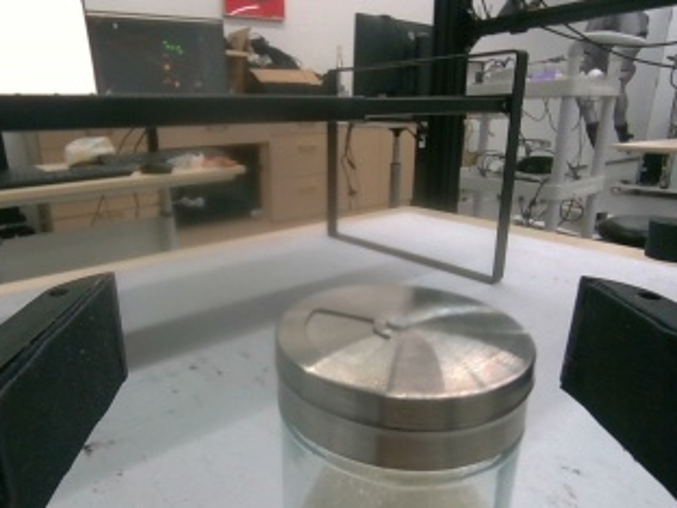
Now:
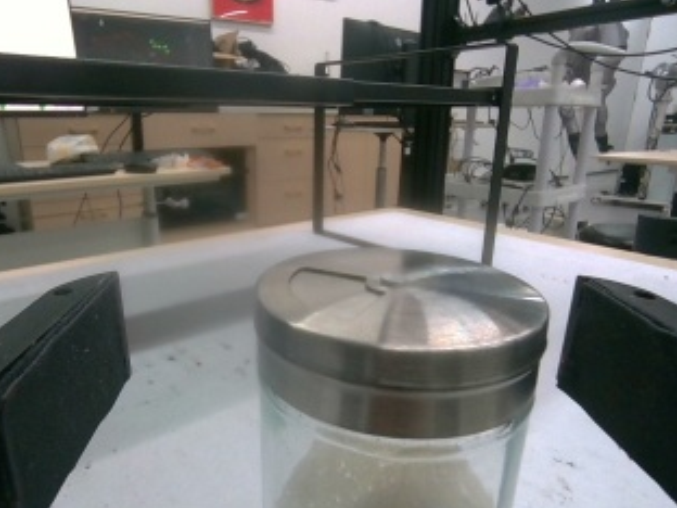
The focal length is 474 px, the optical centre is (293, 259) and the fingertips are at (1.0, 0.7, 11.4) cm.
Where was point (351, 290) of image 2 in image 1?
[360, 333]
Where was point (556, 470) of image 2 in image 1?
[562, 477]
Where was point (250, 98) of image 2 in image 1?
[264, 119]
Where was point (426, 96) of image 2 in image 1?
[436, 107]
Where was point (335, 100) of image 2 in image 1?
[346, 118]
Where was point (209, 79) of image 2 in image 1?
[225, 105]
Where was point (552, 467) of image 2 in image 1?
[558, 475]
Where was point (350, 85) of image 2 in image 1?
[361, 102]
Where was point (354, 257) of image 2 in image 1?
[364, 297]
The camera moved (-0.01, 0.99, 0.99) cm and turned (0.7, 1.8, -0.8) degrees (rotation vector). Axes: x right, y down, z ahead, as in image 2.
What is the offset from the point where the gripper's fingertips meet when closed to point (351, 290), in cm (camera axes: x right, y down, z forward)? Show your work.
Match in image 1: (360, 333)
Lens distortion: small
Without the rotation = (360, 333) rotated by (-0.7, -1.8, 0.8) degrees = (344, 339)
Parallax in y = 339 - 290 = 49 px
Pixels from centre = 339 - 259 = 80 px
Depth = (focal length * move down - pixels from centre * move ahead) / parallax = (474 * 0.99 - 80 * 0.99) / 49 = (469.26 - 79.2) / 49 = 390.06 / 49 = 8.0 cm
Right of the camera = (x - centre x) * depth / focal length = (351 - 293) * 8.0 / 474 = 1.0 cm
Down from the camera = (y - centre y) * depth / focal length = (290 - 259) * 8.0 / 474 = 0.5 cm
Offset = (right, down, depth) - fingertips = (1.0, 0.5, 8.0) - (1.0, 0.7, 11.4) = (0.0, -0.2, -3.4) cm
Between the fingers? maybe
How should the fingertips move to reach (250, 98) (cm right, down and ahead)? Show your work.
Match in image 1: (264, 119)
Lens distortion: small
Without the rotation = (264, 119) rotated by (-0.7, -1.8, 0.8) degrees = (251, 124)
Parallax in y = 124 - 98 = 26 px
Pixels from centre = 124 - 259 = -135 px
Depth = (focal length * move down - pixels from centre * move ahead) / parallax = (474 * 0.99 - (-135) * 0.99) / 26 = (469.26 - (-133.65)) / 26 = 602.91 / 26 = 23.2 cm
Right of the camera = (x - centre x) * depth / focal length = (250 - 293) * 23.2 / 474 = -2.1 cm
Down from the camera = (y - centre y) * depth / focal length = (98 - 259) * 23.2 / 474 = -7.9 cm
Offset = (right, down, depth) - fingertips = (-2.1, -7.9, 23.2) - (1.0, 0.7, 11.4) = (-3.1, -8.6, 11.8) cm
Between the fingers? no
